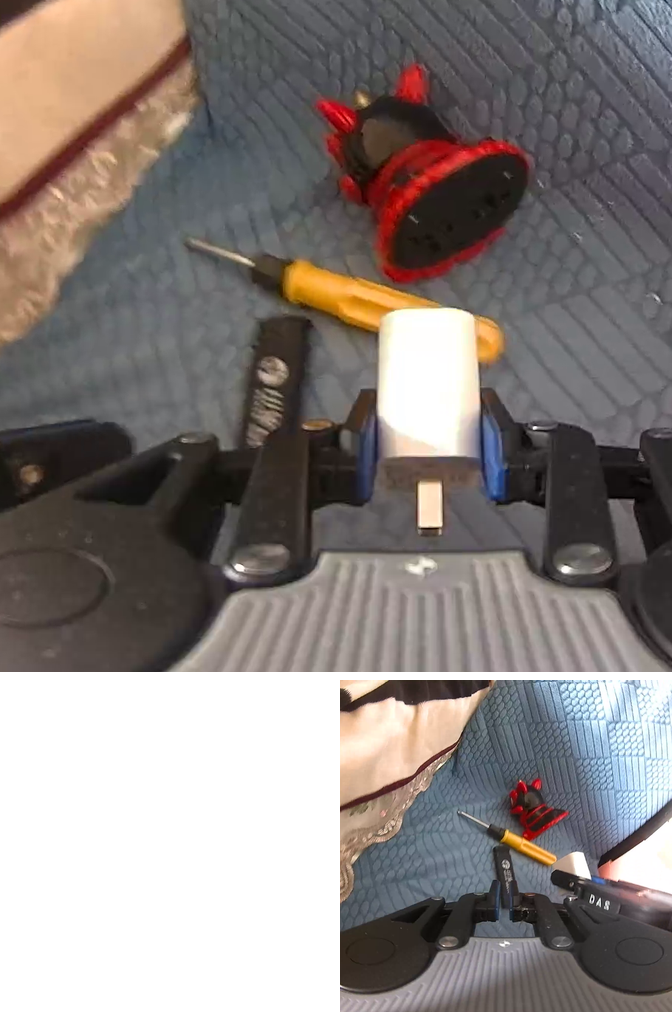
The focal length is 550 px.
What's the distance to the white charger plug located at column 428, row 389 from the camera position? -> 123 millimetres
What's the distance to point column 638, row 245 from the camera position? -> 231 millimetres
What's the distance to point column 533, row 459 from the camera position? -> 93 millimetres
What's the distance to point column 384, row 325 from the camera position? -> 136 millimetres
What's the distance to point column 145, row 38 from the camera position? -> 263 millimetres
